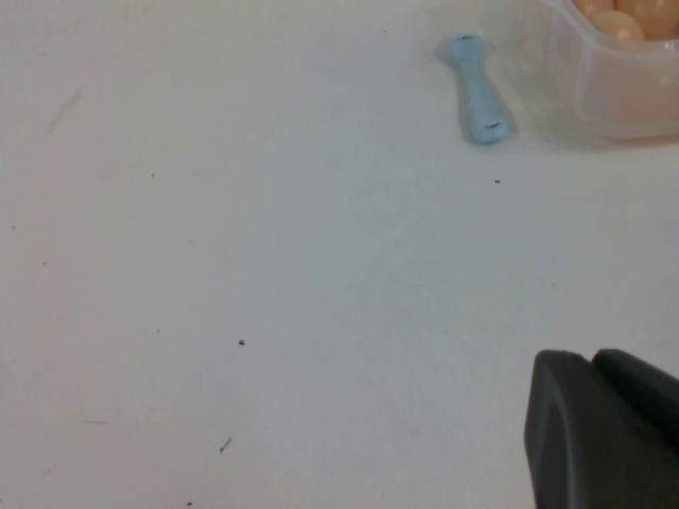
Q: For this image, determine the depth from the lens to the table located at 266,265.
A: 13.3 inches
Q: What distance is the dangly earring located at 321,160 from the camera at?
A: not visible
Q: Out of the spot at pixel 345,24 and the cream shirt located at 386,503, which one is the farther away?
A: not in the image
